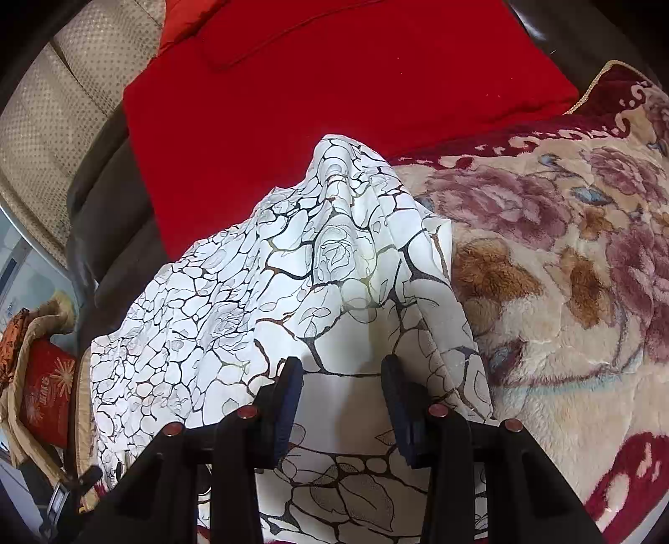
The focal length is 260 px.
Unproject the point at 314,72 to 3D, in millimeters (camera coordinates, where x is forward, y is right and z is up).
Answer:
(313, -42, 372)

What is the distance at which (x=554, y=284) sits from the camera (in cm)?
12.2

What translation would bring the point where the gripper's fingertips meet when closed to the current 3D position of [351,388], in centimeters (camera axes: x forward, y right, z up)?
(0.5, 0.6, -1.5)

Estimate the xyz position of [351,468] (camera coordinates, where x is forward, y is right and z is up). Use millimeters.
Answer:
(110, 7, -88)

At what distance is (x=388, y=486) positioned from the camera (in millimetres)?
98

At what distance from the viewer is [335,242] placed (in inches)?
6.99

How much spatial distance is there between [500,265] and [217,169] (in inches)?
17.27

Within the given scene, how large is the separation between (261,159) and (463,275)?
0.366 m

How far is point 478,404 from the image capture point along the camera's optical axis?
96mm

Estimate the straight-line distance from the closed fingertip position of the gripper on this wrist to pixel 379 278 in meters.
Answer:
0.057

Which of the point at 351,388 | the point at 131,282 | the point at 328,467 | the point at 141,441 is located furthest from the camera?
the point at 131,282

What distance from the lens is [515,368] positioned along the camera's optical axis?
113mm

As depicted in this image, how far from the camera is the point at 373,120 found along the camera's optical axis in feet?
1.102

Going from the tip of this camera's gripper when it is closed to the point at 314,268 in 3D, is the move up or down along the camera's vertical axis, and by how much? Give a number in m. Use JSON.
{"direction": "up", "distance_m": 0.055}

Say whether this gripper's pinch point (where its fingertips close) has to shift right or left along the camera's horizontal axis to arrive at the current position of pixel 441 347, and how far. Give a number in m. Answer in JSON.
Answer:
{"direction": "right", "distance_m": 0.046}

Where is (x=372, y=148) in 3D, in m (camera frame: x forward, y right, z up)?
(0.352, 0.051, 0.225)

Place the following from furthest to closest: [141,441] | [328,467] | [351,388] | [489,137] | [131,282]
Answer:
[131,282]
[489,137]
[141,441]
[351,388]
[328,467]

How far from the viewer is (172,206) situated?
394 millimetres

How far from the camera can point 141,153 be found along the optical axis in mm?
362

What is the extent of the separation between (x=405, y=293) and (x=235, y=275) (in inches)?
8.27

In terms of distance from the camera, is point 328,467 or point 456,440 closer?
point 456,440

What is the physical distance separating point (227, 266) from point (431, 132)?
14.07 inches

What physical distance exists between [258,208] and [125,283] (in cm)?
45.4

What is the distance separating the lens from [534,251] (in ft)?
0.479

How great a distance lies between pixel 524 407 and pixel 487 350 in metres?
0.041

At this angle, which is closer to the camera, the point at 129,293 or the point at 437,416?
the point at 437,416

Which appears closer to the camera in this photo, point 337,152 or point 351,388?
point 351,388
